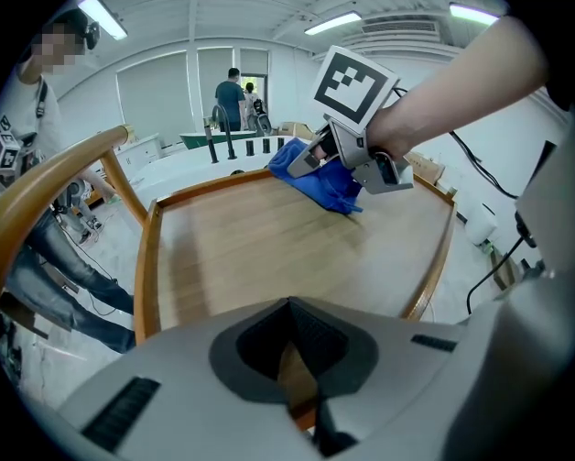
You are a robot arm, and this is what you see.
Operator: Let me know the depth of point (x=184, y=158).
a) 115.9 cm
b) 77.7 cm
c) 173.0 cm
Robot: b) 77.7 cm
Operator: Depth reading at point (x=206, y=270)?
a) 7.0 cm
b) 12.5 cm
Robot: b) 12.5 cm
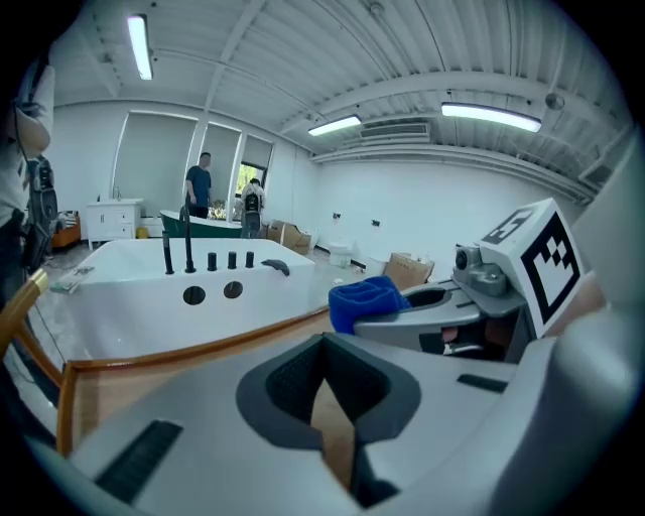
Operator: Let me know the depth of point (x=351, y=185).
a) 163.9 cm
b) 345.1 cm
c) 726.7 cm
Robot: b) 345.1 cm
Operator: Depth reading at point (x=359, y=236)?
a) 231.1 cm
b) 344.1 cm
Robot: b) 344.1 cm
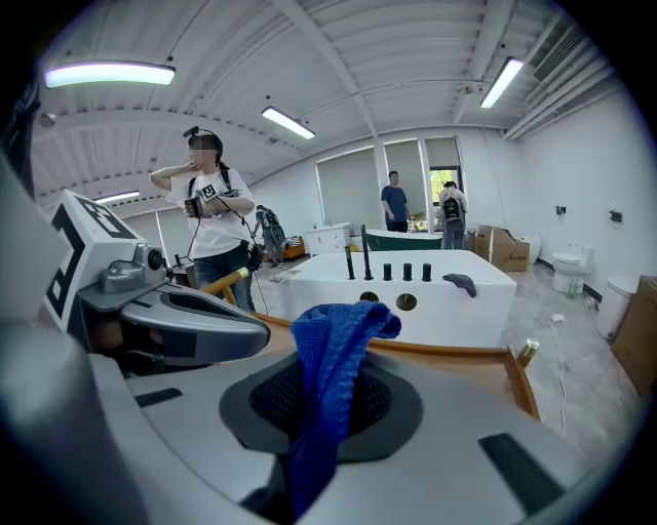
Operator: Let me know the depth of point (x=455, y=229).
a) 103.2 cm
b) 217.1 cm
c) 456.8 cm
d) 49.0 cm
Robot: b) 217.1 cm
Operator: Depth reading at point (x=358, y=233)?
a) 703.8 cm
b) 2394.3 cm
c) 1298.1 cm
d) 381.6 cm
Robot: d) 381.6 cm
